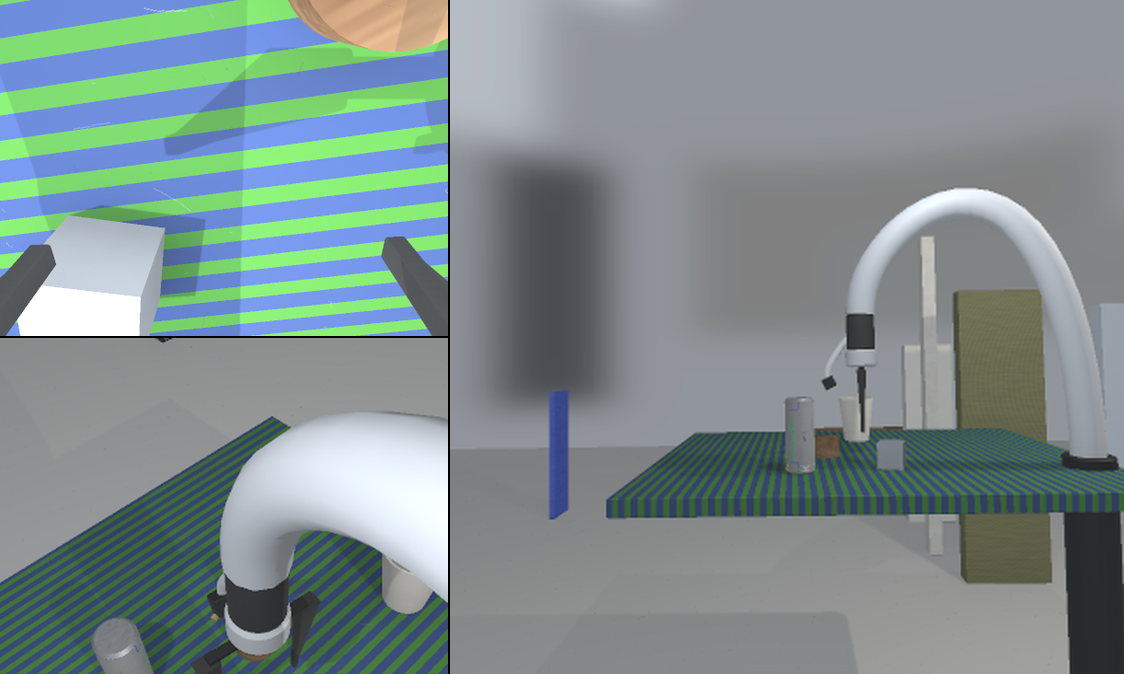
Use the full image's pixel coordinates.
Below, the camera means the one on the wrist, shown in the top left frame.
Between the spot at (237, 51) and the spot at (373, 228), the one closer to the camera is the spot at (237, 51).
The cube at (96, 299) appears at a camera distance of 5.0 in.
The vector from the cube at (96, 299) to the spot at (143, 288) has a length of 0.7 in.
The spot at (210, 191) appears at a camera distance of 6.3 in.
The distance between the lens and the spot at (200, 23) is 5.2 in.
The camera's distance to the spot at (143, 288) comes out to 5.1 in.
